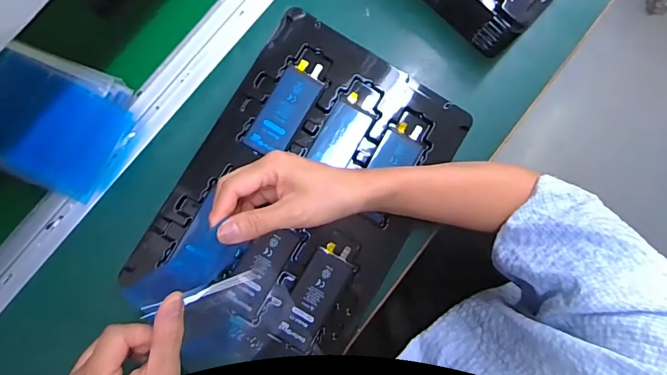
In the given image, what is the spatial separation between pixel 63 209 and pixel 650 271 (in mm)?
510

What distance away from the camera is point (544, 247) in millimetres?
363

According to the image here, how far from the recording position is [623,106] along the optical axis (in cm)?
132.8

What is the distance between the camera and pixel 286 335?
415 millimetres

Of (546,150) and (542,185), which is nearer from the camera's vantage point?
(542,185)

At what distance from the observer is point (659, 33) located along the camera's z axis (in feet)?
4.12

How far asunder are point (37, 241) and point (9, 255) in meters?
0.03

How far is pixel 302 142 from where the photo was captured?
1.425 feet

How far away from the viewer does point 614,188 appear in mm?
1363

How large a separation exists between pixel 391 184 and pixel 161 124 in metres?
0.26

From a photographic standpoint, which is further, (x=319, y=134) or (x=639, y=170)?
(x=639, y=170)

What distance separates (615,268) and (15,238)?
53.2 centimetres

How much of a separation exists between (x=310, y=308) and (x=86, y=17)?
14.94 inches

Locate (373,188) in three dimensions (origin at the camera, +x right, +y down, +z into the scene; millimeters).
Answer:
(33, 1, 352)

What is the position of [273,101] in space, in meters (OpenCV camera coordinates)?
(-0.062, -0.089, 0.436)

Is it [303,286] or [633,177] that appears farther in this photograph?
[633,177]

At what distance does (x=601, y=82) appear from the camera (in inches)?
52.80

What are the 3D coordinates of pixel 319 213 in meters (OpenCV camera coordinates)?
(-0.011, 0.021, 0.333)

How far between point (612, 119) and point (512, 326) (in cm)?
129.8

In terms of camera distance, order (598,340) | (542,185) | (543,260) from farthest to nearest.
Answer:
(542,185)
(543,260)
(598,340)

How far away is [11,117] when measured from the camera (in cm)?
37.9

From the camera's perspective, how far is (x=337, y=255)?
432 mm

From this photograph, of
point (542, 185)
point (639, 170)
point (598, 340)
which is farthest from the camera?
point (639, 170)
